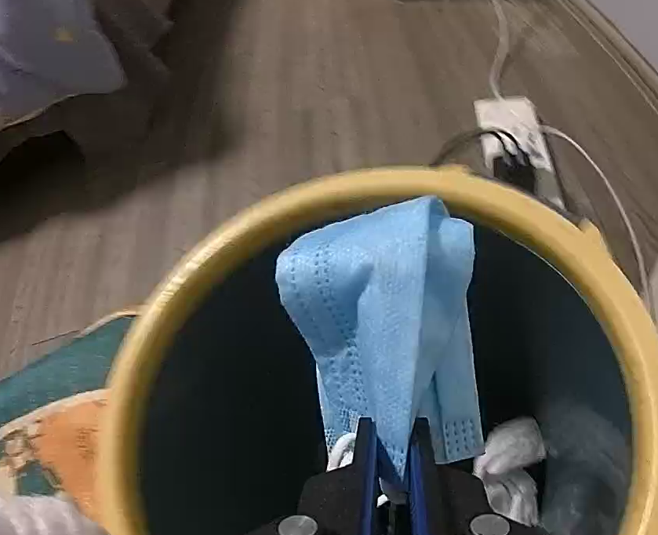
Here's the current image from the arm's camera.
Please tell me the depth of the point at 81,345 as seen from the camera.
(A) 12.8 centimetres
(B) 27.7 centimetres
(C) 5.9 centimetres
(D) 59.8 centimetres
(B)
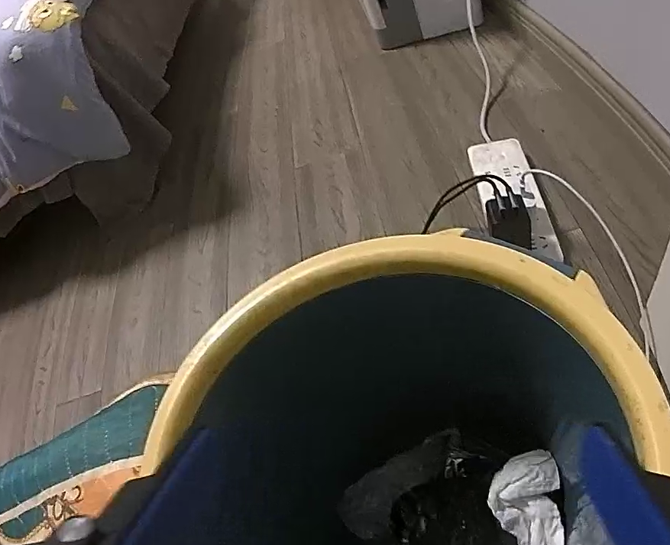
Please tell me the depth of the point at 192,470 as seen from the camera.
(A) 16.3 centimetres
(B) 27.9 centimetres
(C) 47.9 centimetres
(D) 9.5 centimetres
(D)
